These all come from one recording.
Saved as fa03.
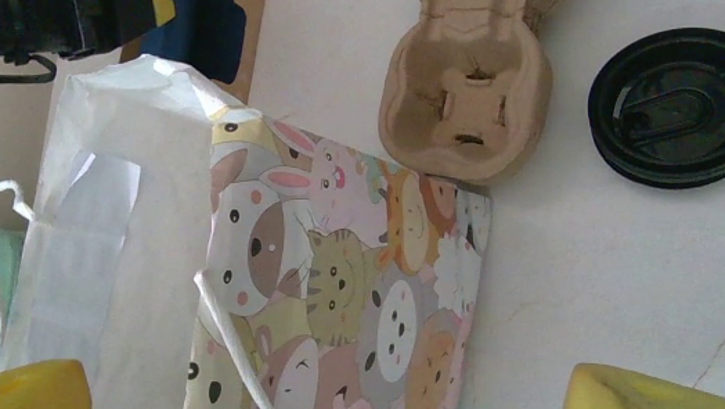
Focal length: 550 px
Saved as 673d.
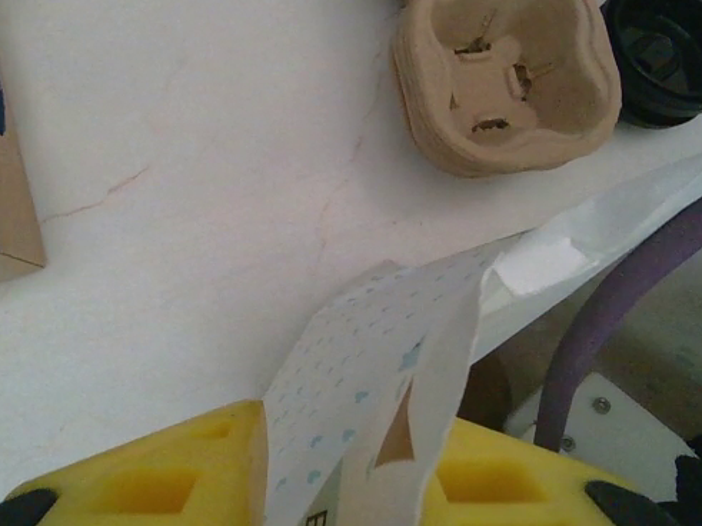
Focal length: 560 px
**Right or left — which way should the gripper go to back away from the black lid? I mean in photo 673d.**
left

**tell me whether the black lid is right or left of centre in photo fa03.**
right

